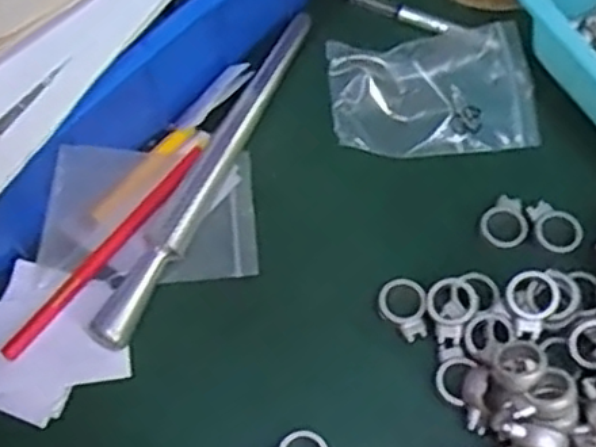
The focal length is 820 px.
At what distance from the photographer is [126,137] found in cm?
47.7

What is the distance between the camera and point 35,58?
421 mm

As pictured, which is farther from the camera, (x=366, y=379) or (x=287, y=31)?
(x=287, y=31)

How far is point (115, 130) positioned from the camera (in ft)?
1.506

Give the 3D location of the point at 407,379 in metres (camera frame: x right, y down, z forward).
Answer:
(0.057, 0.082, 0.426)

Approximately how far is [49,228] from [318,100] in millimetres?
177

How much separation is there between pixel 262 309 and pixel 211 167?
0.295 feet

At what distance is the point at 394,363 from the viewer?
43.1cm

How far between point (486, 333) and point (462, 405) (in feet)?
0.136

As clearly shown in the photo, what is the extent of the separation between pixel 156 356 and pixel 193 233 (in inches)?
2.86

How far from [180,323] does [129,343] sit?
0.031 meters

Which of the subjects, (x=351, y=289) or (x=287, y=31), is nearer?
(x=351, y=289)

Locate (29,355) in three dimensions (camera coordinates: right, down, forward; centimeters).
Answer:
(-14.4, 7.1, 43.5)

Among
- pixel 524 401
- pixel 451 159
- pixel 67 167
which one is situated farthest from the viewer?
pixel 451 159

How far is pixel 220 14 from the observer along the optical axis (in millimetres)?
461

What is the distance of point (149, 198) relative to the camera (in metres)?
0.478

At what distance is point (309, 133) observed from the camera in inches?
19.34

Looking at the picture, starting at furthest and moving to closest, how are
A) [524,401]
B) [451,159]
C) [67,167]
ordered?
1. [451,159]
2. [67,167]
3. [524,401]

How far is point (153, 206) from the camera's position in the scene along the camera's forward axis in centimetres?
47.6

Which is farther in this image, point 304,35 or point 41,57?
point 304,35

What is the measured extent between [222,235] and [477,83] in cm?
18.6

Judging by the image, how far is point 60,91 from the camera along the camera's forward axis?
413 millimetres

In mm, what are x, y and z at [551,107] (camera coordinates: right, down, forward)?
(153, -70, 499)
